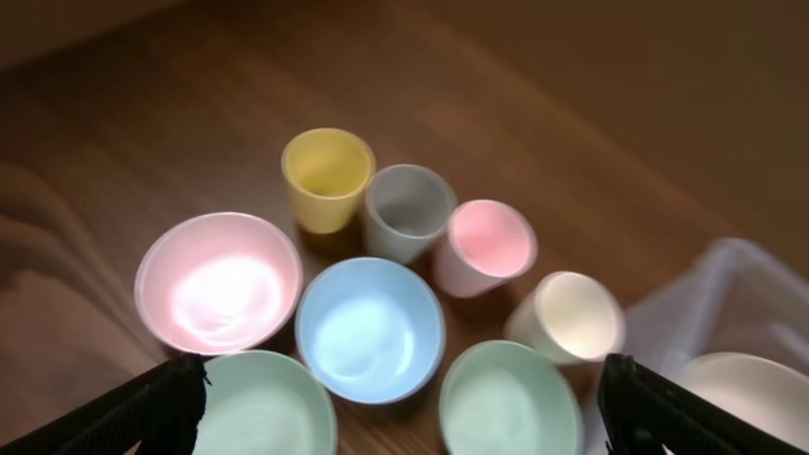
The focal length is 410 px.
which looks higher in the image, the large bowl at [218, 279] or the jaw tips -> the large bowl at [218, 279]
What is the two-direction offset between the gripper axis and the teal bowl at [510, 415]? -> right: 9.4 centimeters and down: 24.1 centimeters
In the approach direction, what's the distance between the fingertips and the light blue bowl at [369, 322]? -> 23.2 centimeters
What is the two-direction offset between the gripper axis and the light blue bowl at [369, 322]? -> left: 3.3 centimeters and down: 17.3 centimeters
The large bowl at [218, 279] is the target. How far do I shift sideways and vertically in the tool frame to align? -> left: 16.7 centimeters and down: 13.0 centimeters
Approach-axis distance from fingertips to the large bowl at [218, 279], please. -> 23.6 centimeters
